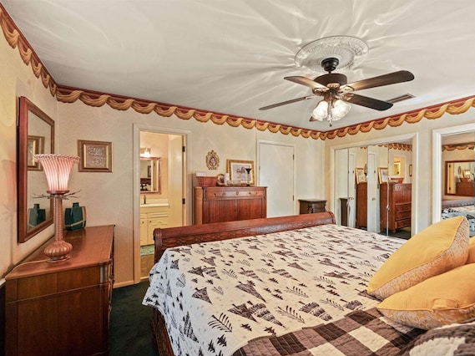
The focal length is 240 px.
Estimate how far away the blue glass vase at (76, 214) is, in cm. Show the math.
Endpoints: (75, 202), (74, 230)
Physical size ≈ 32.5 cm
Size in pixels = sqrt((75 - 74)^2 + (230 - 202)^2) = 28 px
Depth = focal length * physical size / size in pixels = 240 * 32.5 / 28 = 278.6 cm
